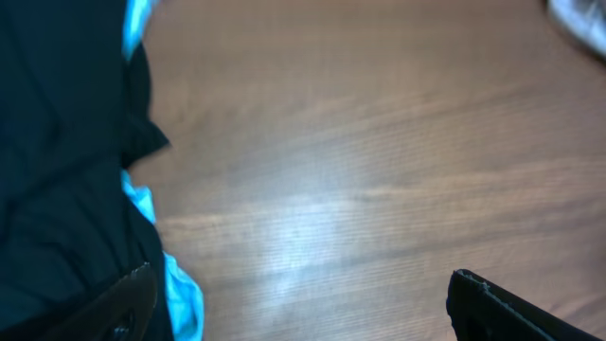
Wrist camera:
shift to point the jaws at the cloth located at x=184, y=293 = Left 0.109 m and down 0.149 m
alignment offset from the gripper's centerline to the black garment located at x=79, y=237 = Left 0.188 m and down 0.089 m
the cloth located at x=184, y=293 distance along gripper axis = 0.130 m
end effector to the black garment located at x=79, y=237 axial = 0.133 m
